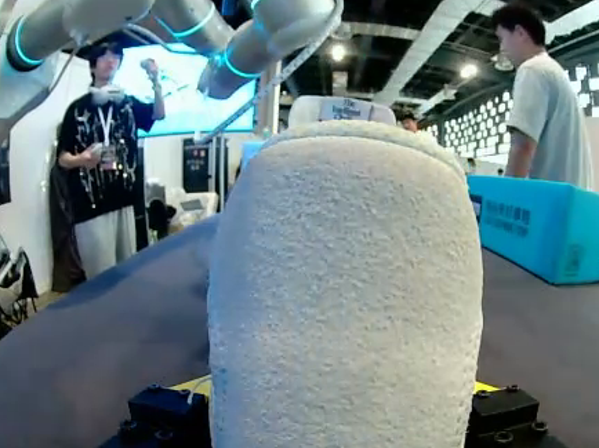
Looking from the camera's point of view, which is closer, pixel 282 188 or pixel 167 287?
pixel 282 188

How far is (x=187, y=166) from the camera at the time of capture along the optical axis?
14.713ft

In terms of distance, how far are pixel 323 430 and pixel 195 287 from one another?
0.947ft

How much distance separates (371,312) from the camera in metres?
0.050

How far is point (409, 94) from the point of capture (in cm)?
686.6

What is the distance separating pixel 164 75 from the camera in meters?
1.609

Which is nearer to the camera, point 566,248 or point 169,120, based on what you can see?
point 566,248

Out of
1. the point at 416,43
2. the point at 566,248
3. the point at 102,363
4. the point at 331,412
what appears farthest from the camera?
the point at 416,43

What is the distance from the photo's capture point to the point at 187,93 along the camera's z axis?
1.669m

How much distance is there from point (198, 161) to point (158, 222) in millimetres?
1631

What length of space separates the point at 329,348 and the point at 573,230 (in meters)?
0.415

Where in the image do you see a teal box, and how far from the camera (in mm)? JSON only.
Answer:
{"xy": [551, 224], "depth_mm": 289}

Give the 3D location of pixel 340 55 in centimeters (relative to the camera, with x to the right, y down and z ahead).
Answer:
(83.5, -410.2, 612.8)

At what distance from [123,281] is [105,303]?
0.066 metres

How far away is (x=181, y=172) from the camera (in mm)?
4534

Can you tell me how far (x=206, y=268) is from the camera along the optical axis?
0.370 meters

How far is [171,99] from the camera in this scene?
5.431 feet

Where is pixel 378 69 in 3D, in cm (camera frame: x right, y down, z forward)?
(183.8, -396.8, 640.1)
